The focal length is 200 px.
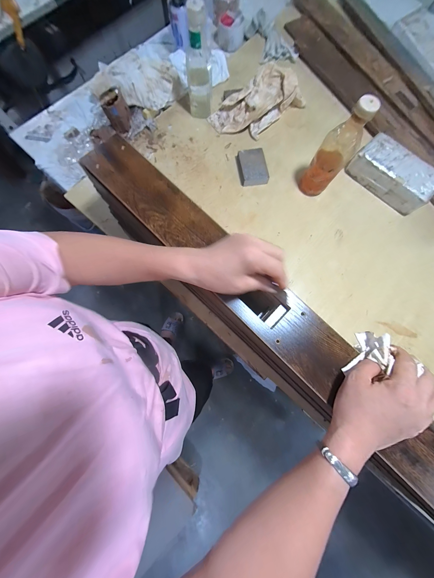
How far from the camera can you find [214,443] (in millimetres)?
1101

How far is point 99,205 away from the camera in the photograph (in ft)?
1.802

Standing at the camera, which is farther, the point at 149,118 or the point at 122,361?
the point at 149,118

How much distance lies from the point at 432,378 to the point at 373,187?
0.507 metres

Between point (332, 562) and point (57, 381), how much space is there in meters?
1.996

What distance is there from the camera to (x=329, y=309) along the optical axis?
0.471 meters

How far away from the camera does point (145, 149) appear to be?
575mm

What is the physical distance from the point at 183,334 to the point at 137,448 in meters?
1.071

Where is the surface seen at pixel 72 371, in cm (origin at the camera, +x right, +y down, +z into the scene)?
(-14.9, 8.5, 20.4)

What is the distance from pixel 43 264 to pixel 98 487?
0.237 m

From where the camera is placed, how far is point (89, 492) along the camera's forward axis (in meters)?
0.156

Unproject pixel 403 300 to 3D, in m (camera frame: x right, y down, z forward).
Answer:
(0.460, 0.027, 0.486)

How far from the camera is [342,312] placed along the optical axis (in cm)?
46.7

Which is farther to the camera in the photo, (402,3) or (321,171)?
(402,3)

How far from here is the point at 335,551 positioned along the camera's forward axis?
1.182m

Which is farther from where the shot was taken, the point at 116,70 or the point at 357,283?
the point at 116,70

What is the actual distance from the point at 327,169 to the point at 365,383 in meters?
0.450

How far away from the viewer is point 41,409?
168mm

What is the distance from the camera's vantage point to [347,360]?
27.8 centimetres

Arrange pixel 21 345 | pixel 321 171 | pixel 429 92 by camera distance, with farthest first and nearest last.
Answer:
pixel 429 92 → pixel 321 171 → pixel 21 345

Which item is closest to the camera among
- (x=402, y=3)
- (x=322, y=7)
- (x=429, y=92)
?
(x=429, y=92)

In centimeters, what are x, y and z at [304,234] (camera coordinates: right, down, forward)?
(23.0, -14.3, 52.1)

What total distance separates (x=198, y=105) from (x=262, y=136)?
0.204 m
